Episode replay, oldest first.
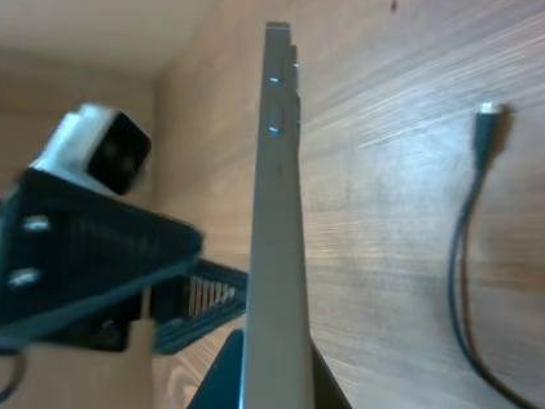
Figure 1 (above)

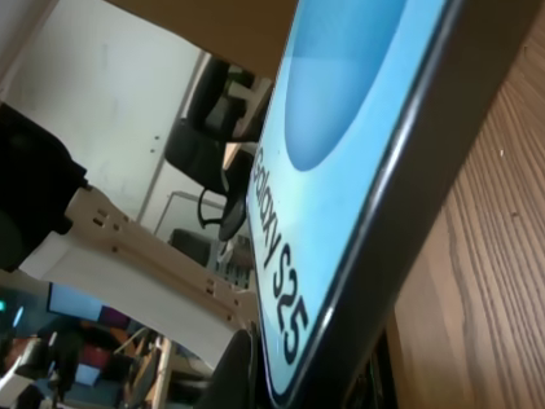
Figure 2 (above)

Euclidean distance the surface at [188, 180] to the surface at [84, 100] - 38.8 inches
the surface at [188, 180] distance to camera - 136.4 inches
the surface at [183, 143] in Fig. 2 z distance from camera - 117.4 inches
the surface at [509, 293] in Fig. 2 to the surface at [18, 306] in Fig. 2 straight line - 171.0 inches
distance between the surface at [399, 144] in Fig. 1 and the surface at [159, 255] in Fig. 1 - 8.9 inches
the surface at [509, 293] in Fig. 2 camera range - 13.2 inches
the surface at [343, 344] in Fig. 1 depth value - 14.6 inches
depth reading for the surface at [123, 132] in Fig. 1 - 9.7 inches
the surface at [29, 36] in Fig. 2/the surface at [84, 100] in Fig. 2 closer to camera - The surface at [29, 36] in Fig. 2
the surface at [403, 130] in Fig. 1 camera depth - 12.6 inches
